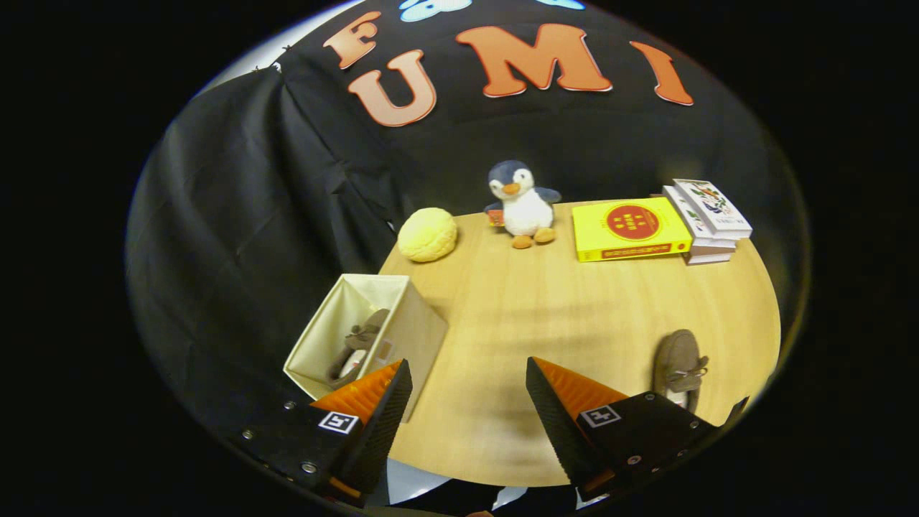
> To set a sponge in the same half of the image as the yellow book, should the robot put it in the right or left half?
[A] left
[B] right
B
> Which way should the wrist camera pan, left or right, to push the yellow book out of the image soonest?
[A] left
[B] right
A
